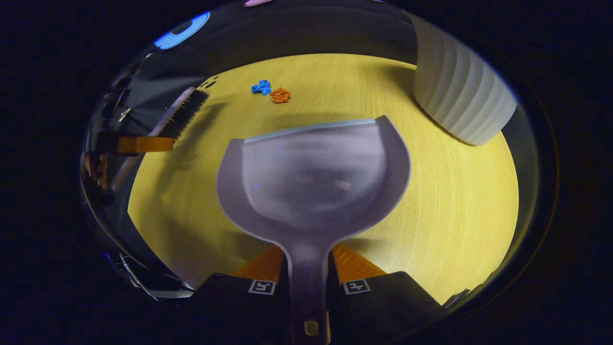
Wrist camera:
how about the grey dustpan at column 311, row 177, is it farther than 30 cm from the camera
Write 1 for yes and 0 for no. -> 0
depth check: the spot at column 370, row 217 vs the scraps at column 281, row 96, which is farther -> scraps at column 281, row 96
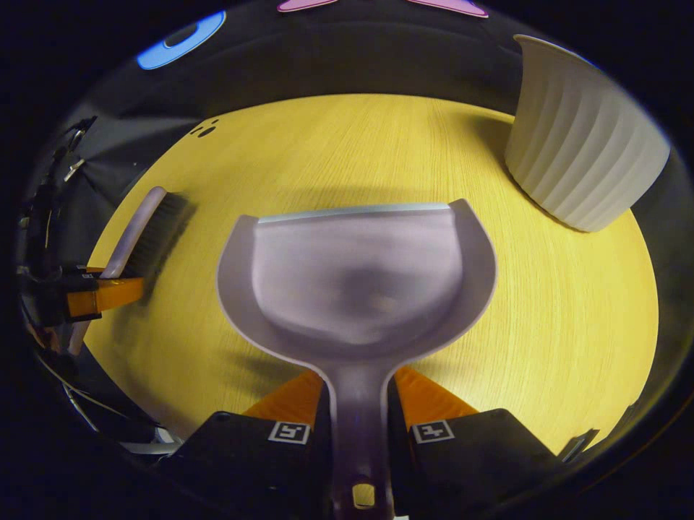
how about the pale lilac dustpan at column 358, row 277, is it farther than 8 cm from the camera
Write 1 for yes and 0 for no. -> 1
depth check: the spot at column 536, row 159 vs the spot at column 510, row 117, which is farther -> spot at column 510, row 117
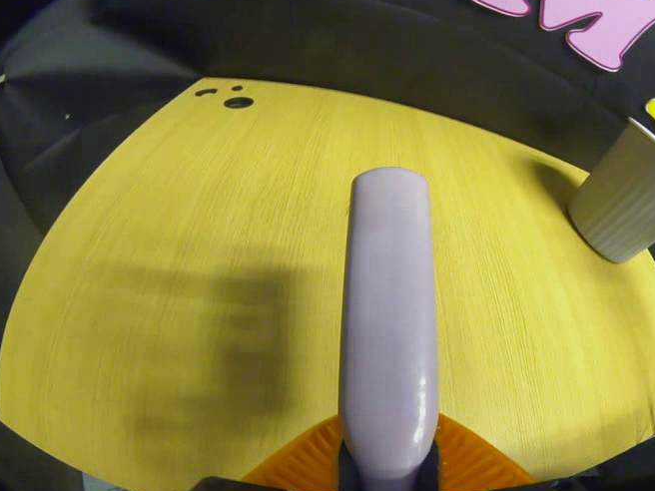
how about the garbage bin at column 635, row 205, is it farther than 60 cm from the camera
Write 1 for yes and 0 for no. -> 0
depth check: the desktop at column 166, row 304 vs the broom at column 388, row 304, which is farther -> desktop
